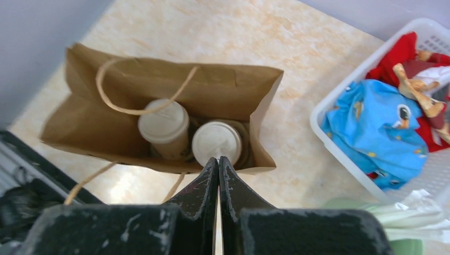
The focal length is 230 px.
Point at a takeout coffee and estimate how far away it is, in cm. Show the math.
Pixel: (216, 142)
Endpoints: (191, 144), (241, 142)
Apparent size = √((241 − 191)² + (144 − 142)²) = 50 px
Actual size ≈ 9.2 cm
Distance from the camera = focal length × actual size / apparent size = 230 × 9.2 / 50 = 42.3 cm
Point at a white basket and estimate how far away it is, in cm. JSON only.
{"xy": [316, 113], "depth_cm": 44.0}
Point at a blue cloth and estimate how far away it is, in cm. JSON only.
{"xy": [371, 122], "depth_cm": 41.6}
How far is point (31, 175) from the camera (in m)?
0.548
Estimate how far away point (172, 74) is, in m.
0.280
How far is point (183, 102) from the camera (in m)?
0.410
